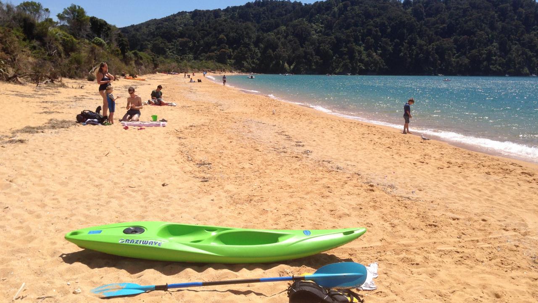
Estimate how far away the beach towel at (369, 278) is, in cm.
324.4
